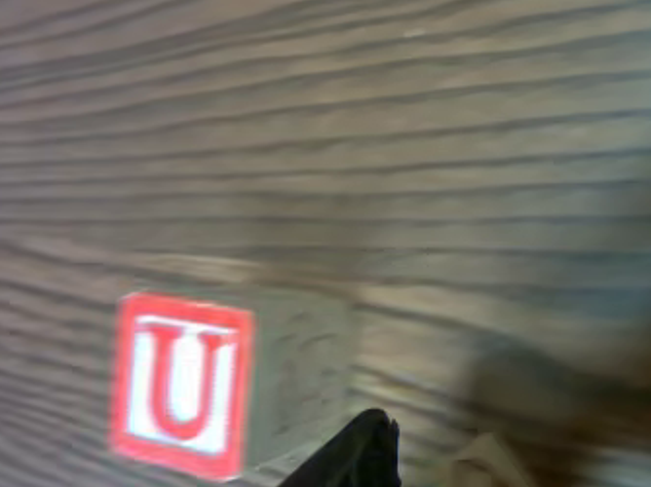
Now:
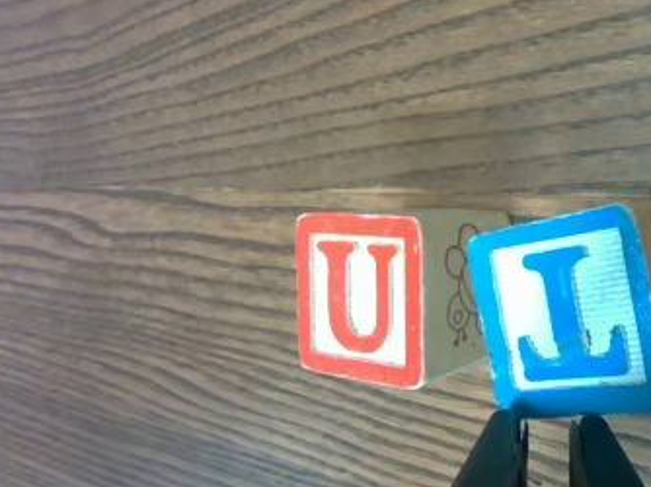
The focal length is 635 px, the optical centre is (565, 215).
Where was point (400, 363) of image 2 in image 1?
[217, 453]
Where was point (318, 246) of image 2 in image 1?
[144, 328]
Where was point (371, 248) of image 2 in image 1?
[200, 336]
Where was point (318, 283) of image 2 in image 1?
[140, 365]
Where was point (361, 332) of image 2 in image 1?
[180, 418]
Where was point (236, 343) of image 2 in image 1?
[50, 405]
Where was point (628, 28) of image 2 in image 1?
[477, 140]
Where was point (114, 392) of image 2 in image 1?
out of view
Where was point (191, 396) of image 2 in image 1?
out of view
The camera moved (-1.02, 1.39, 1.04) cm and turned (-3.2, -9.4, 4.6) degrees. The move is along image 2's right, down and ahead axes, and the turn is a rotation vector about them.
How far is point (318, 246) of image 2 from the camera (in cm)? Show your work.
In image 1: (144, 328)
Lens distortion: small
Without the rotation = (144, 328) rotated by (3.2, 9.4, -4.6) degrees = (291, 310)
Shift in y = 310 − 246 = 64 px
Pixels from centre = 310 − 215 = 95 px
Depth = (focal length × move down − pixels from centre × move ahead) / shift = (635 × 1.39 − 95 × 1.04) / 64 = (882.65 − 98.8) / 64 = 783.85 / 64 = 12.2 cm
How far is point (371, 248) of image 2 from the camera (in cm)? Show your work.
In image 1: (200, 336)
Lens distortion: small
Without the rotation = (200, 336) rotated by (3.2, 9.4, -4.6) degrees = (339, 315)
Shift in y = 315 − 248 = 67 px
Pixels from centre = 315 − 215 = 100 px
Depth = (focal length × move down − pixels from centre × move ahead) / shift = (635 × 1.39 − 100 × 1.04) / 67 = (882.65 − 104) / 67 = 778.65 / 67 = 11.6 cm
